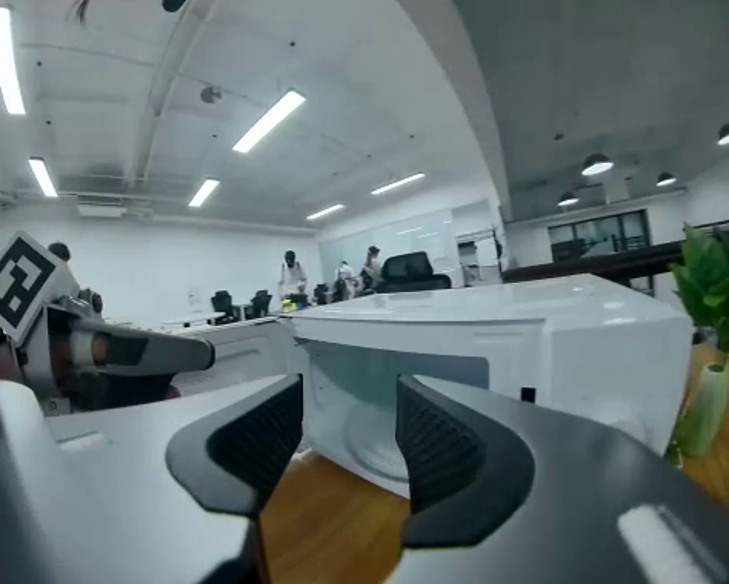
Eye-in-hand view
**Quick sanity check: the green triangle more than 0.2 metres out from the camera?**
no green triangle visible

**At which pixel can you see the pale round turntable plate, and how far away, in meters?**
[380, 441], 0.3 metres

